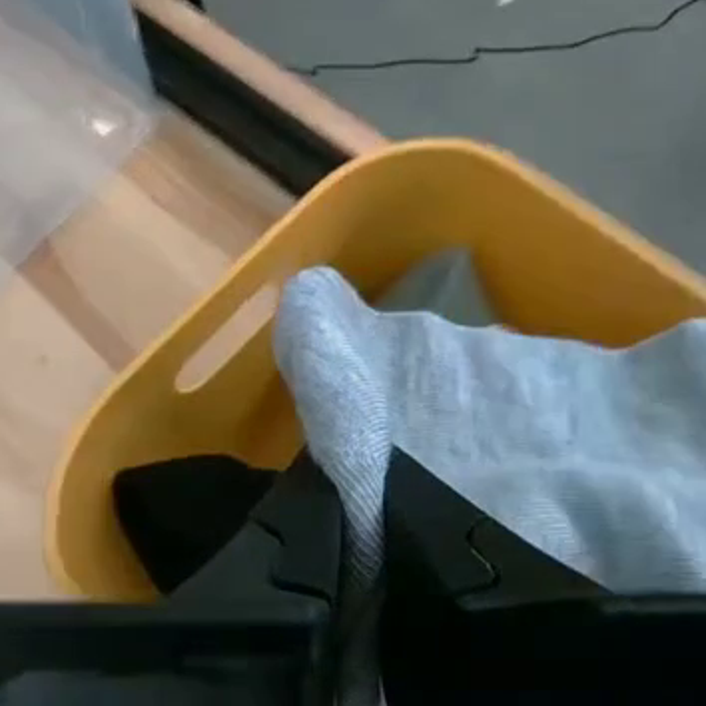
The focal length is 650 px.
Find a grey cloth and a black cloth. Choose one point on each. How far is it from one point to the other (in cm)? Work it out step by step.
Grey cloth: at (579, 447), depth ≈ 13.9 cm
Black cloth: at (180, 495), depth ≈ 15.0 cm
Difference across the image ≈ 8.9 cm
Depth difference = 15.0 - 13.9 = 1.1 cm
Distance = √(difference across the image² + depth difference²) = √(8.9² + 1.1²) = 9.0 cm
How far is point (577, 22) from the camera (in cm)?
126.4
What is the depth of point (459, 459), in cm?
13.5
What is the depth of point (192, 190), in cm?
25.8
